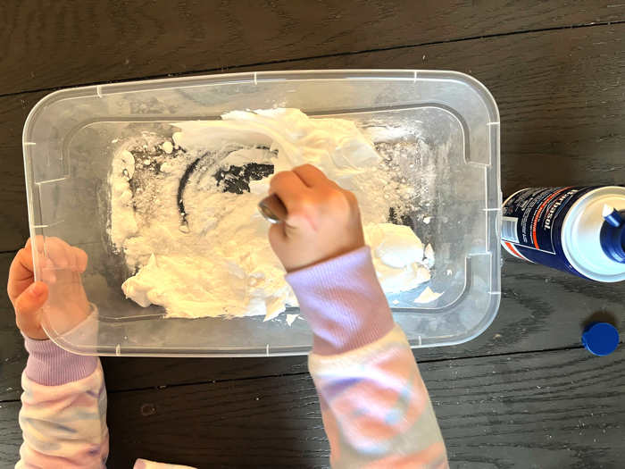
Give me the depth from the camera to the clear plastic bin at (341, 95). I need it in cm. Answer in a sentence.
The camera's distance to the clear plastic bin at (341, 95) comes out to 31.4cm.
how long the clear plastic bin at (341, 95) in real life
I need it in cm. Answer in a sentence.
The longest side of the clear plastic bin at (341, 95) is approximately 33.5cm.
